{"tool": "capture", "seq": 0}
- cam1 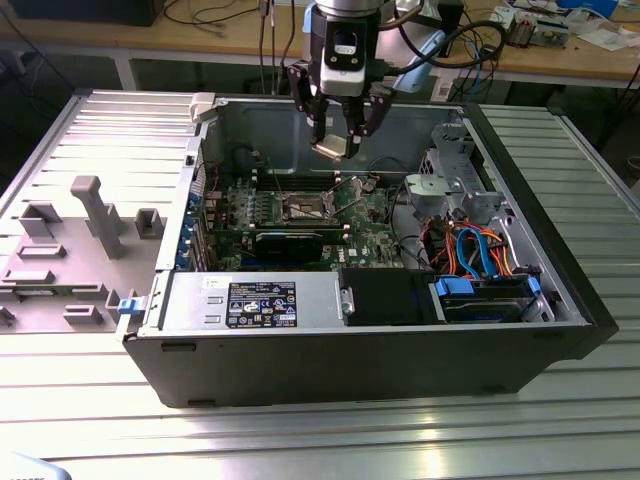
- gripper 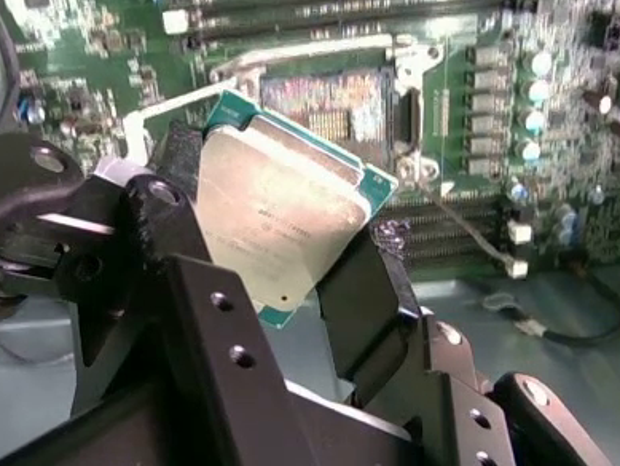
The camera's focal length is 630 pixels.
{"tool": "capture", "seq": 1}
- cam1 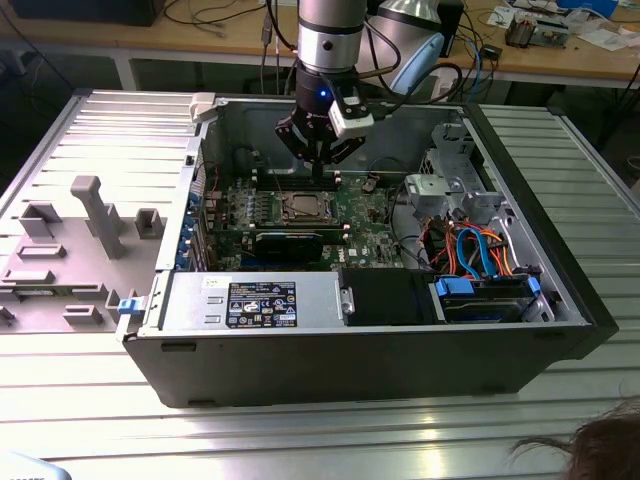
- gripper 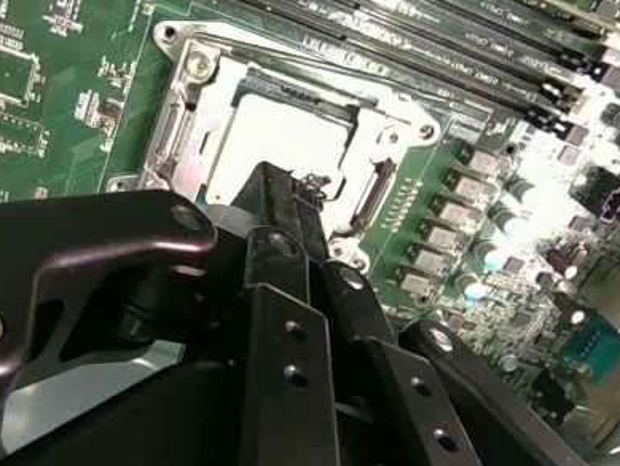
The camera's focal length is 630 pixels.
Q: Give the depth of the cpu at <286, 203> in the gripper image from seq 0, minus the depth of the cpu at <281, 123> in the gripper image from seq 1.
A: -57 mm
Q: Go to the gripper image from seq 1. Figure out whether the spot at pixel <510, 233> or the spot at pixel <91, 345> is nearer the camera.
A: the spot at pixel <91, 345>
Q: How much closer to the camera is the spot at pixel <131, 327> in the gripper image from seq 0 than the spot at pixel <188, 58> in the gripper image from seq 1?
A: 101 mm
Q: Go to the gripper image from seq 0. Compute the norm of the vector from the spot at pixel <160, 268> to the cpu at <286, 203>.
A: 62 mm
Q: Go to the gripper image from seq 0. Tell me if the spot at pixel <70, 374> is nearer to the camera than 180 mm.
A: no
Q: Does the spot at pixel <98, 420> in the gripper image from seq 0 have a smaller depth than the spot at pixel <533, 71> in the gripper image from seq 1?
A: yes
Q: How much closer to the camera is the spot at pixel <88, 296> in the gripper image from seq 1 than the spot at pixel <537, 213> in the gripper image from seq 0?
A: 236 mm
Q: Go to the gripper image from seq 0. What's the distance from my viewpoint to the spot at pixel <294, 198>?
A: 152 mm
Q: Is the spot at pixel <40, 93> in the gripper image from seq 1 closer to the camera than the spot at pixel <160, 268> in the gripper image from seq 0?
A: no
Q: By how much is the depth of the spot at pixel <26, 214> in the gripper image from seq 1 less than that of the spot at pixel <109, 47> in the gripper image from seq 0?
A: 182 mm
